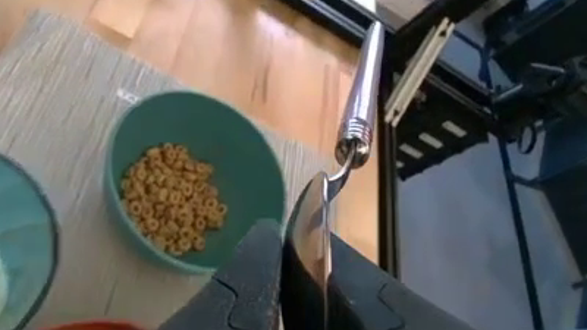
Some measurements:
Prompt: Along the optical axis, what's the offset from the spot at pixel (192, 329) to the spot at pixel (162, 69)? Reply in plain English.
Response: 16.1 in more distance.

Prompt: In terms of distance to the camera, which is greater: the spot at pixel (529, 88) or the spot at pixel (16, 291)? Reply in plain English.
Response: I'd go with the spot at pixel (529, 88).

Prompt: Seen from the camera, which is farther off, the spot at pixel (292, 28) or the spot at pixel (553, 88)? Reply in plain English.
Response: the spot at pixel (553, 88)

